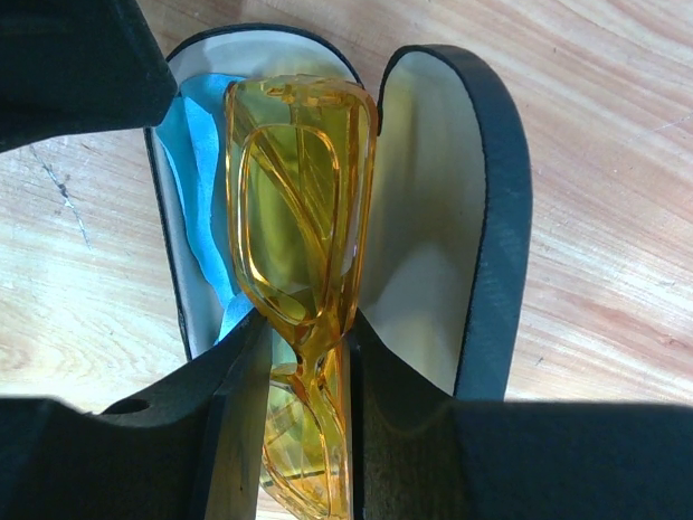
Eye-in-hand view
Prompt: How far is the spot at <598, 371> from me, looking through this camera? Roughly is fine. Say it as you would aloud.
Response: Twenty-one centimetres.

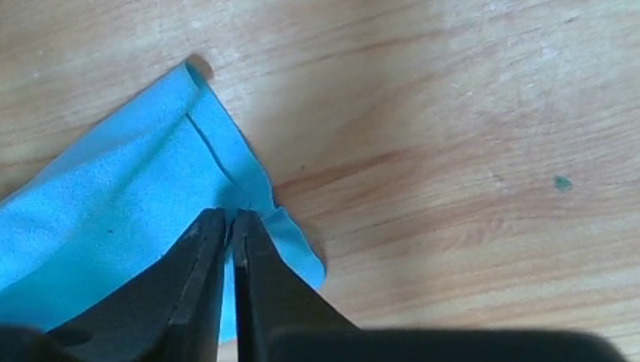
Prompt: How far is the spot at <578, 280> from me, looking through this camera? Roughly is fine. Say it as you would aloud.
Response: Fifteen centimetres.

